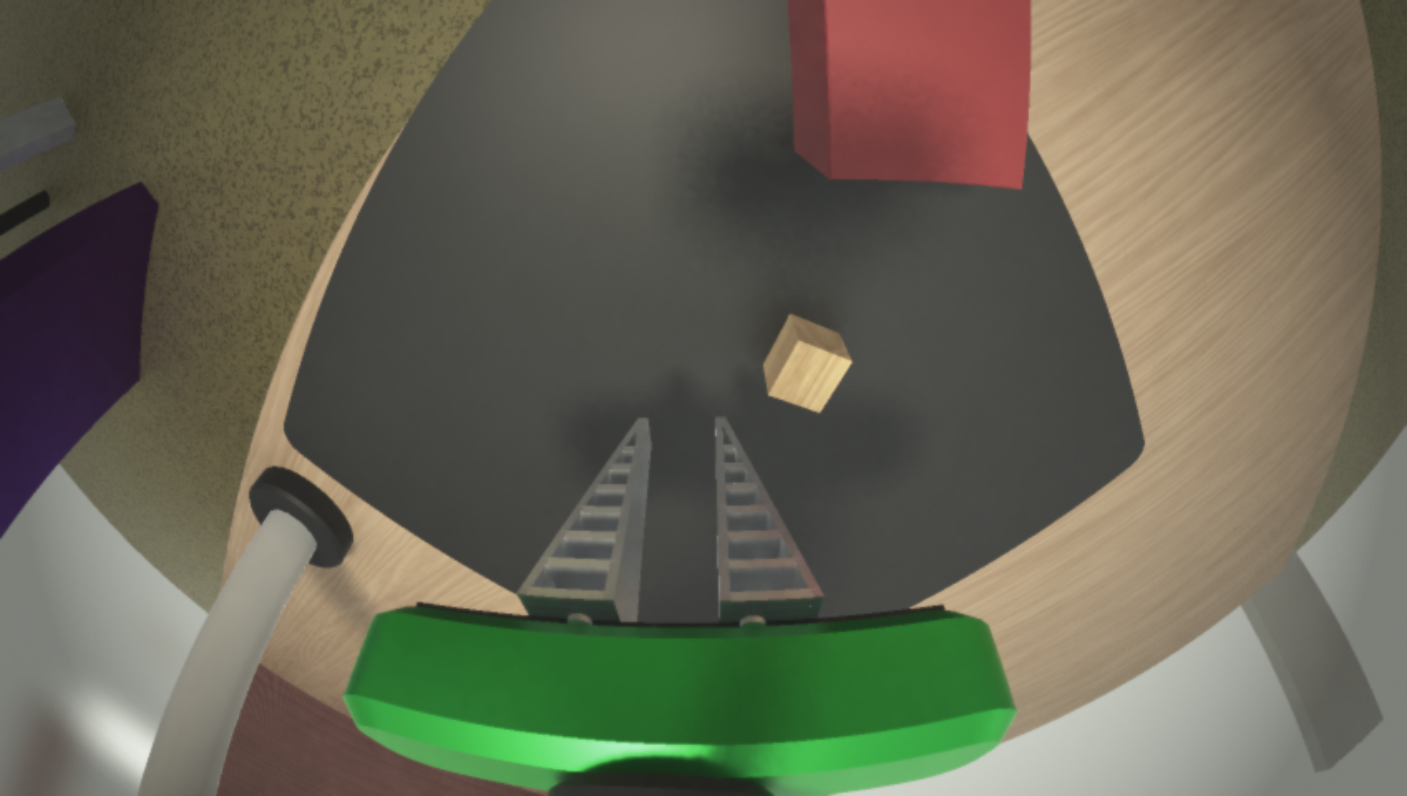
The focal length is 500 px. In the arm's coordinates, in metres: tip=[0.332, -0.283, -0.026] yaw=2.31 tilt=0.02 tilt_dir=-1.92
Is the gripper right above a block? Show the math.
Block: pixel (805, 364)
Going straight down, the gripper lands at: (688, 346)
Gap right in the image: about 0.044 m
Gap up in the image: about 0.004 m
Image right, in the arm's axes = (cos(yaw), sin(yaw)) = (cos(2.31), sin(2.31)) = (-0.674, 0.739)
Image up, in the arm's axes = (-sin(yaw), cos(yaw)) = (-0.739, -0.674)
Move = gap right * image right + gap up * image up = 0.044 * (-0.674, 0.739) + 0.004 * (-0.739, -0.674) = (-0.033, 0.030) m
New position = tip + move = (0.332, -0.283) + (-0.033, 0.030) = (0.299, -0.253) m
Length of the move = sqrt((-0.033)^2 + 0.030^2) = 0.045 m
Lined up (within 0.02 m)? 0.045 >= 0.02, so no
